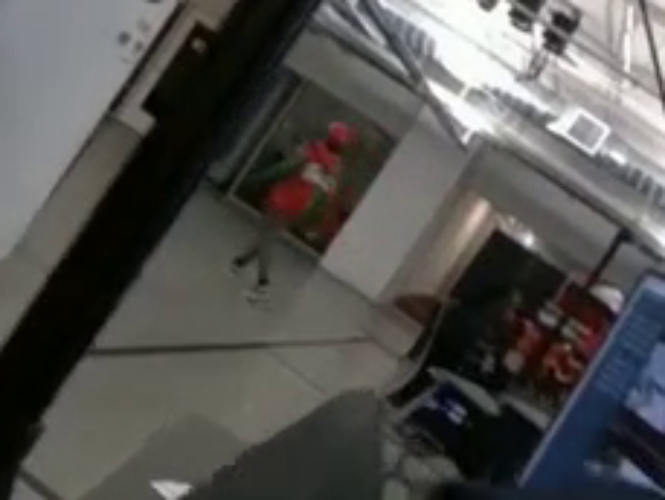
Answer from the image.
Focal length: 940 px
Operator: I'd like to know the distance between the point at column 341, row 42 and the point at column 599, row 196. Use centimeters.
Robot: 176.3cm or so.
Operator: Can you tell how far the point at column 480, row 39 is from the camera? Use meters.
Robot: The depth is 5.355m.
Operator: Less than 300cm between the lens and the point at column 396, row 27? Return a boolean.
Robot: False
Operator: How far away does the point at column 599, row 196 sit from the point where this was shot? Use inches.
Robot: Estimated at 207.2in.
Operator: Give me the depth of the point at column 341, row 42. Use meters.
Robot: I'd say 5.660m.
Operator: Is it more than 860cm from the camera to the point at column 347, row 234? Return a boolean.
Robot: False
